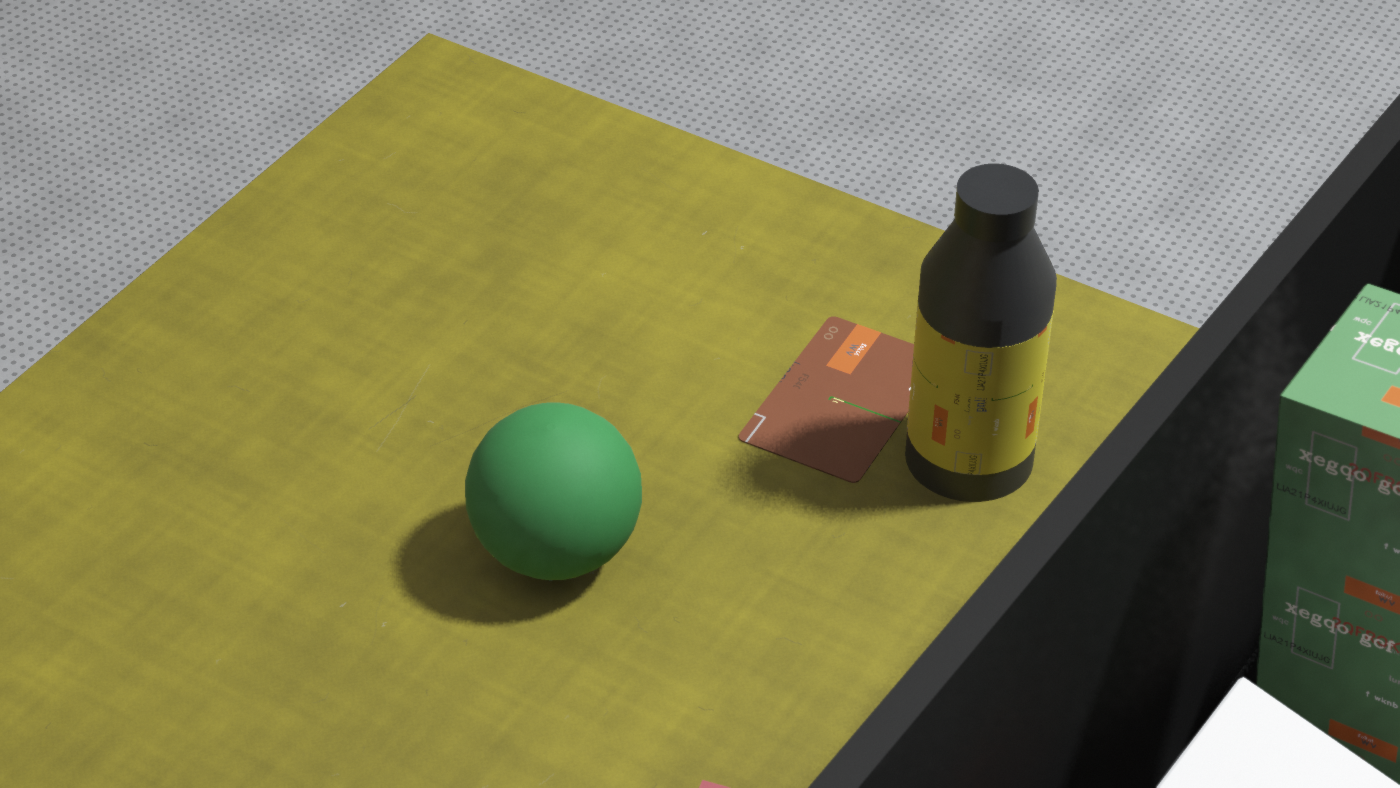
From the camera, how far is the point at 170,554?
1051 millimetres

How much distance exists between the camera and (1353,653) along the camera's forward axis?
2.782 ft

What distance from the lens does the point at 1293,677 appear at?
34.28 inches

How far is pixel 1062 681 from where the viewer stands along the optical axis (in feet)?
2.659

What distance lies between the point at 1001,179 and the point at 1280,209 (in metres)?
1.520

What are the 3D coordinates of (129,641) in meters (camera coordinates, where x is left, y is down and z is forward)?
(0.212, 0.092, 1.018)

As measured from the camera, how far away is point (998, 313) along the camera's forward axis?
1011 mm

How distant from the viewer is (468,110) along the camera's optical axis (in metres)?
1.260

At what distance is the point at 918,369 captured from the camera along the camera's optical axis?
105.1cm

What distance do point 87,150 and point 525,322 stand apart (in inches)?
57.43

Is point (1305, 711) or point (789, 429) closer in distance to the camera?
point (1305, 711)

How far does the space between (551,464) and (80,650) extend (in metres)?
0.189

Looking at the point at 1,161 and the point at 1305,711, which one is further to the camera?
the point at 1,161

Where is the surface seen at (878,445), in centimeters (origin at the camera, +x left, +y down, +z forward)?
(-7.2, 2.1, 109.8)

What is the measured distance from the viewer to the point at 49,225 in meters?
2.433

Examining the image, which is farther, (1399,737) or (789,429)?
(789,429)

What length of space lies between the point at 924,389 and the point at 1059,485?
0.075 meters
